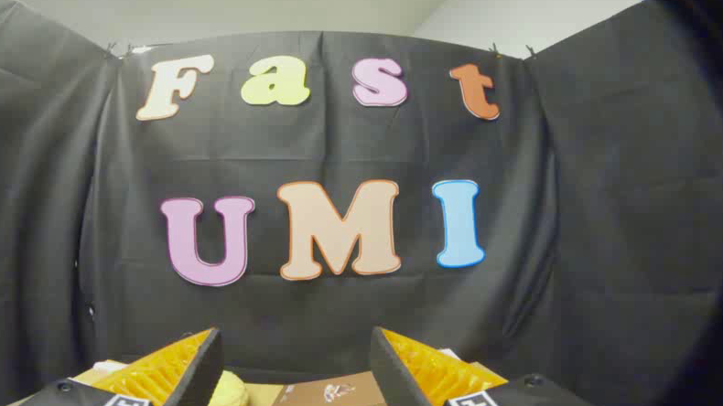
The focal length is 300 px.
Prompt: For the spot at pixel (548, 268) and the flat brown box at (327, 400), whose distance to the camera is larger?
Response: spot at pixel (548, 268)

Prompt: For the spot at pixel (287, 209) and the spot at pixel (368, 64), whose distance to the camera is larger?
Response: spot at pixel (368, 64)

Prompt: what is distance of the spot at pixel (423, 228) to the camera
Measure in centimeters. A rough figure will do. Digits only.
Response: 89

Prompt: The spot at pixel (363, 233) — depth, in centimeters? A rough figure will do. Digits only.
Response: 87

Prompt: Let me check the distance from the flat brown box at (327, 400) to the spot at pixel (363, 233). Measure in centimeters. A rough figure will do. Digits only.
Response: 53

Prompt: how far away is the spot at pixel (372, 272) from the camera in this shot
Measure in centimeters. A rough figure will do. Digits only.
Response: 85

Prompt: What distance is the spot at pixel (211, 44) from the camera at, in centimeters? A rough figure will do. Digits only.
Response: 95

